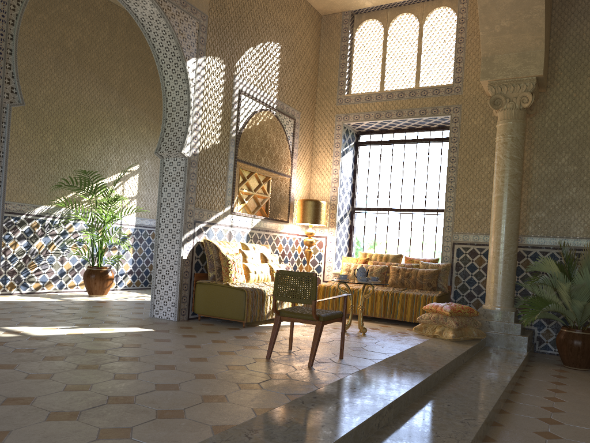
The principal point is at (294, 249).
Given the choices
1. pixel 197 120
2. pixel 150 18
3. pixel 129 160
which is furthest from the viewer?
pixel 129 160

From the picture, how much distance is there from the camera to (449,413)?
5.56 m

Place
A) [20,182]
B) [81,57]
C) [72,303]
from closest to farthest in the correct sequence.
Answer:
1. [72,303]
2. [20,182]
3. [81,57]

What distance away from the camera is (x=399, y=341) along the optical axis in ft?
29.7

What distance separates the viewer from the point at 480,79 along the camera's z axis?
10831 mm

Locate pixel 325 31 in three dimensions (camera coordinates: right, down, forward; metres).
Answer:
(0.84, -5.97, 13.94)

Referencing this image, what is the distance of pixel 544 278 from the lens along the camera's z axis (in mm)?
9514

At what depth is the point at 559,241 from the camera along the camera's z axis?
397 inches

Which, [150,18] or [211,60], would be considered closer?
[150,18]

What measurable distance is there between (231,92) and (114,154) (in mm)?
5352

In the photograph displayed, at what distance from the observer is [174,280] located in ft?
31.7

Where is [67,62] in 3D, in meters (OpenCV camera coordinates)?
(-5.79, -4.77, 12.97)

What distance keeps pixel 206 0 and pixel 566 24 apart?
770 centimetres

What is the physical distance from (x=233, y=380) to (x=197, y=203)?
16.7 ft

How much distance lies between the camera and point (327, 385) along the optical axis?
5.70 m

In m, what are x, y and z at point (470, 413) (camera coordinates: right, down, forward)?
(1.94, 1.80, 5.63)

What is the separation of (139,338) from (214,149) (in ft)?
14.2

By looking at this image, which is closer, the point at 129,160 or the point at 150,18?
the point at 150,18

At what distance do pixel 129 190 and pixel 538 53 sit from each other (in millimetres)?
11061

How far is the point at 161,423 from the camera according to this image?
413 cm

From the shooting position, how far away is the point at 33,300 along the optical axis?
11230mm

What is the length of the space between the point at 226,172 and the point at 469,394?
6.57 metres
